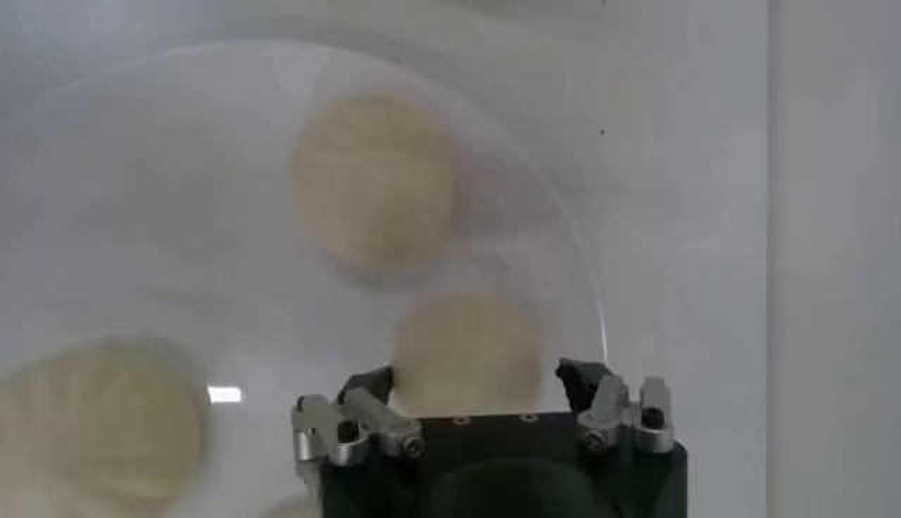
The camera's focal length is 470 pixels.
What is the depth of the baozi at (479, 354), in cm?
27.6
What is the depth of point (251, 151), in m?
0.22
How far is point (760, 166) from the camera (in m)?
0.36
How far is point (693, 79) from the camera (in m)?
0.35
